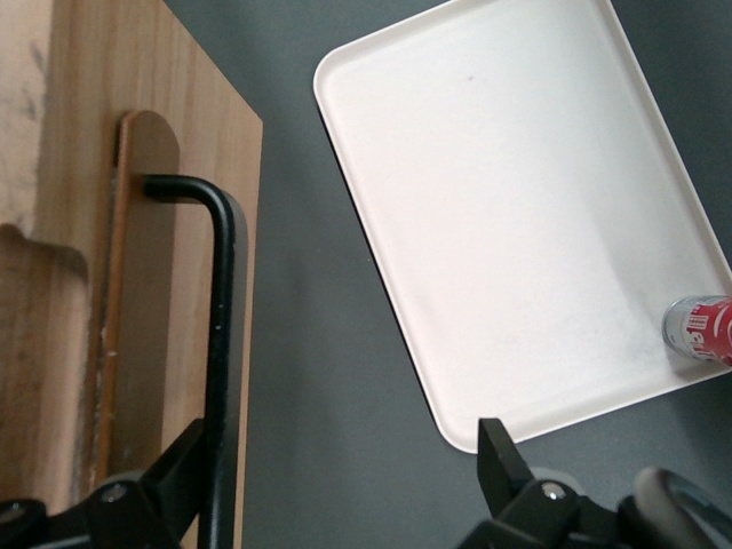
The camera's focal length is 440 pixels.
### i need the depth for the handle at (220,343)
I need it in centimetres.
It's 13.2 cm away.

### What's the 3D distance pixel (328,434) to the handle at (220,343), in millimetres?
I'd say 299 mm.

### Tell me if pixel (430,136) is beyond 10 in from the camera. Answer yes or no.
Yes.

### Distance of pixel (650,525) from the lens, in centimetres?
It's about 8.3 cm away.

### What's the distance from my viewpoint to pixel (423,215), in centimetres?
The camera is 39.8 cm from pixel (423,215).

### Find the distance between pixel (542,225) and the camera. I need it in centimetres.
Its depth is about 38.6 cm.

